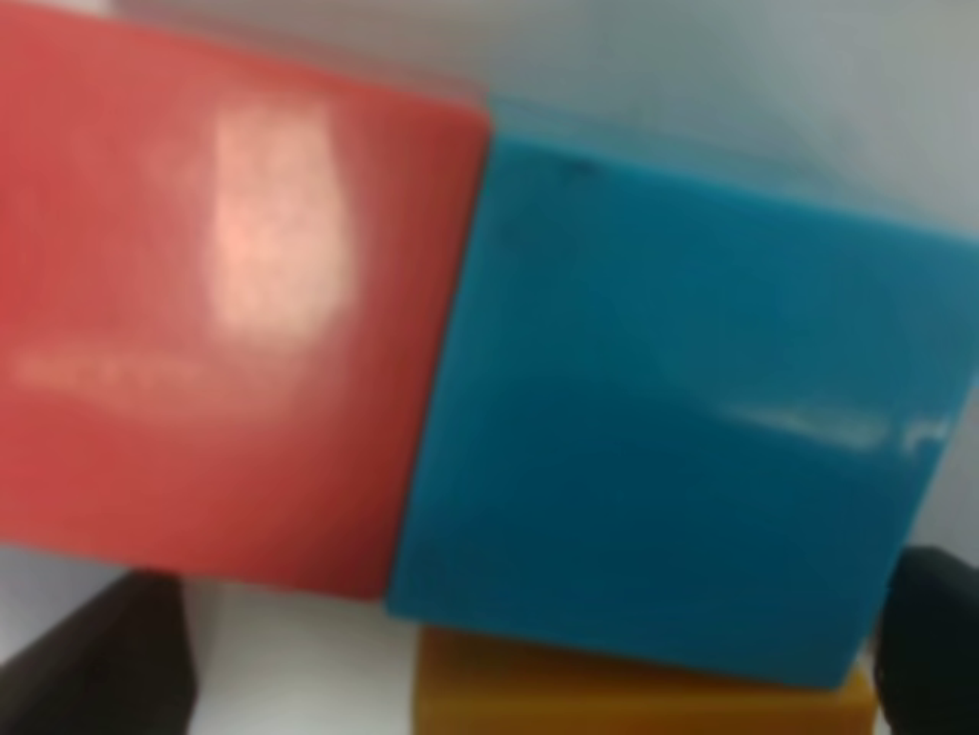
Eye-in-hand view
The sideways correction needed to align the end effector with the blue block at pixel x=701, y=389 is 1.4 centimetres to the right.
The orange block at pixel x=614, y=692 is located 2.9 centimetres from the end effector's fingertips.
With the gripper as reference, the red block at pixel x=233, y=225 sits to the left.
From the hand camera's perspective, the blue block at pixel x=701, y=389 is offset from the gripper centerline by 4.2 centimetres up.
